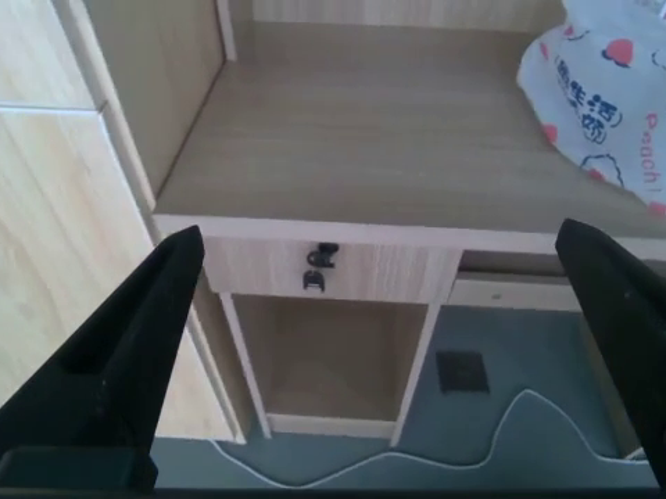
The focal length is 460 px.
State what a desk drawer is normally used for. Storing small items
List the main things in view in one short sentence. A wooden desk with a drawer and an open compartment, a printed plastic bag, a white cable on the floor and two black gripper fingers are in view.
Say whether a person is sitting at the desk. No, nobody is there.
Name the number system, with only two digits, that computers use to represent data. Binary
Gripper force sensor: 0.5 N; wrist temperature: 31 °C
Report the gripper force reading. 0.5 N
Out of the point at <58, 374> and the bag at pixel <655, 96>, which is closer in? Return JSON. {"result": "point at <58, 374>"}
